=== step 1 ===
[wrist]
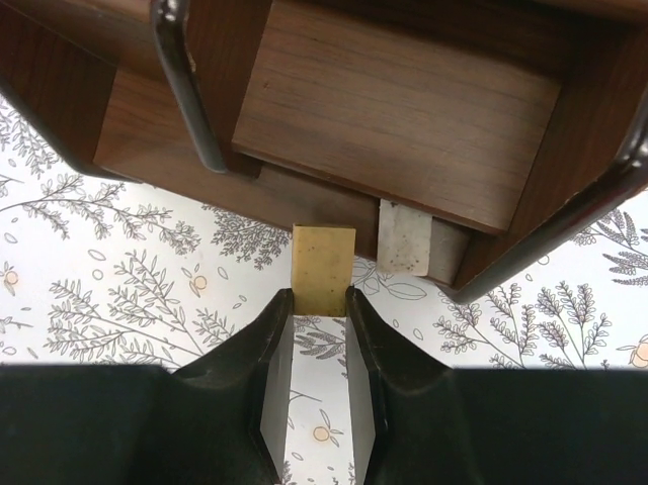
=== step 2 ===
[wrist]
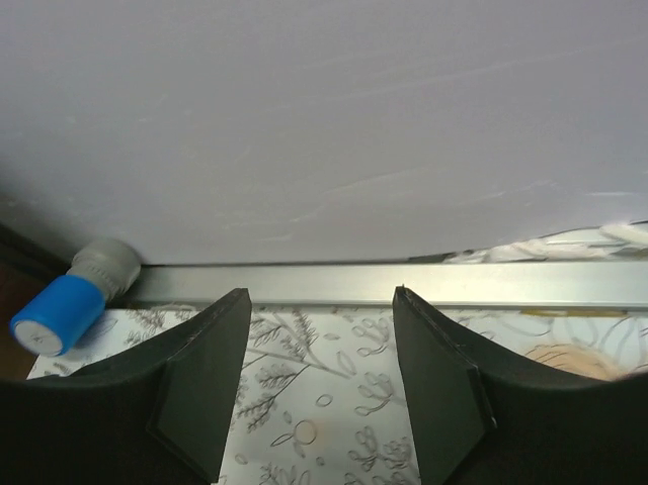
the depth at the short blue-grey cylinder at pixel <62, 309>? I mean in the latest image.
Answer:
The range from the camera to the short blue-grey cylinder at pixel <62, 309> is 187mm.
